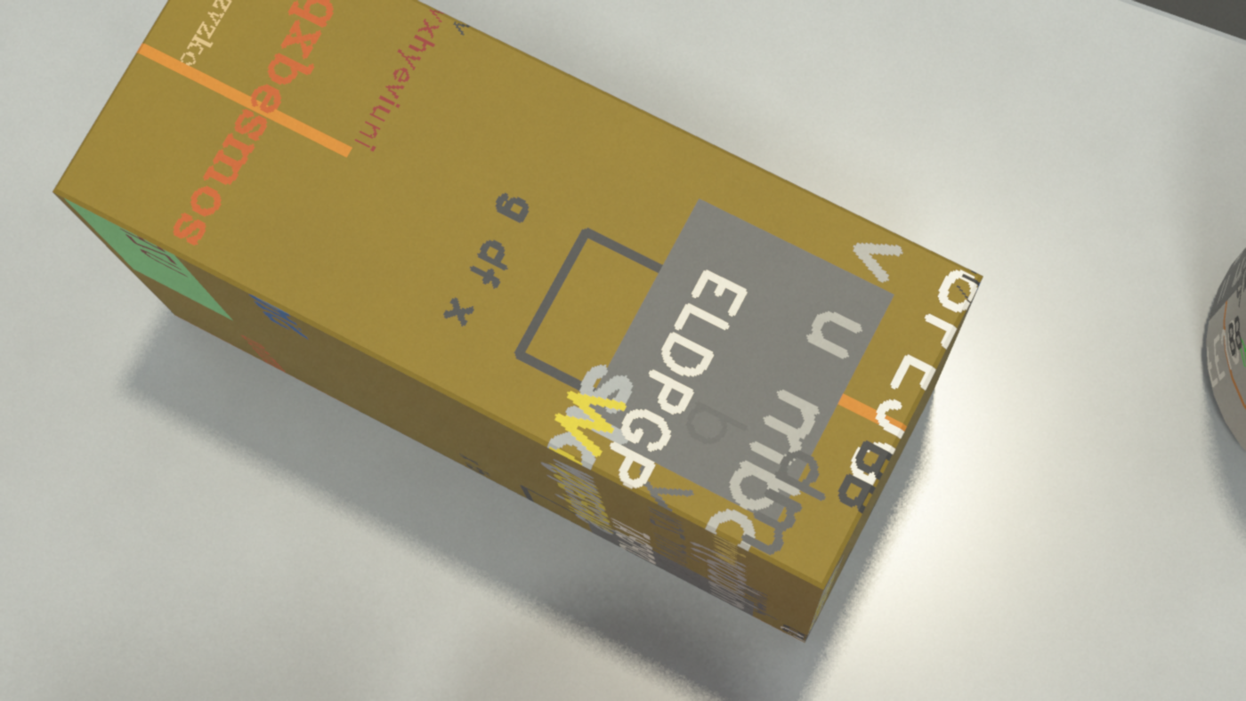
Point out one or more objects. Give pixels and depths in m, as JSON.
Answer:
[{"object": "box", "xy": [528, 280], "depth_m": 0.396}]

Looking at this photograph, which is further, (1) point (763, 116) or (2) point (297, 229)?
(1) point (763, 116)

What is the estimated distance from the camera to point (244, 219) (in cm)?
40.1

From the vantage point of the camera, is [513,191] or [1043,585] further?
[1043,585]

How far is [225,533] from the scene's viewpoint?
484 mm

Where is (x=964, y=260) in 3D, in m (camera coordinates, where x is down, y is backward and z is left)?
(-0.020, -0.491, -0.075)

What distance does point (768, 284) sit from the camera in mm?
394

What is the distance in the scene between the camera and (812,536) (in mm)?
383

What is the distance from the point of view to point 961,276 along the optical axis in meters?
0.39

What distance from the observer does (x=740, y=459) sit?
38.7cm

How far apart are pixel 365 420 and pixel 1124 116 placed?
0.18 metres

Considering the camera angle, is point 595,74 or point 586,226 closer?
point 586,226

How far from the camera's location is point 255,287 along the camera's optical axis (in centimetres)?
39.8

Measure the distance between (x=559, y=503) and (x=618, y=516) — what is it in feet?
0.10

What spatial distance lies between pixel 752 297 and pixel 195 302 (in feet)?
0.41

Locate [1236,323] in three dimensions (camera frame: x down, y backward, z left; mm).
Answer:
(-5, -450, -124)

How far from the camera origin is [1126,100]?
49.7 cm

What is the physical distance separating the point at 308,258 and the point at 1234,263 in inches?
7.90
